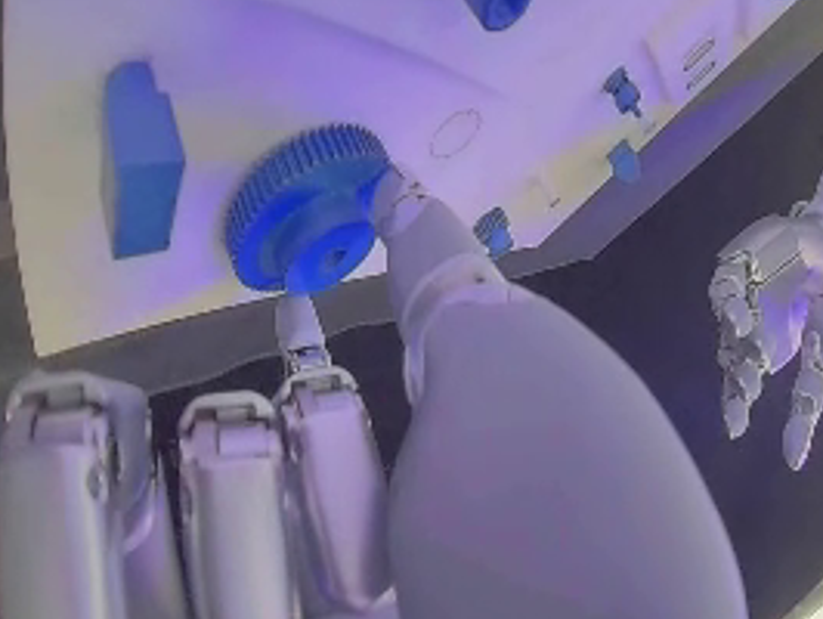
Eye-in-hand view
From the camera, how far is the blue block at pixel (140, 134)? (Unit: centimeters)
6.0
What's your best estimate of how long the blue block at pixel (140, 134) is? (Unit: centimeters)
3.1
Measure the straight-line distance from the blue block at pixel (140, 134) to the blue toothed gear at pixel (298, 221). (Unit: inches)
2.4
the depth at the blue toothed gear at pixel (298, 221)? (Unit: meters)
0.120
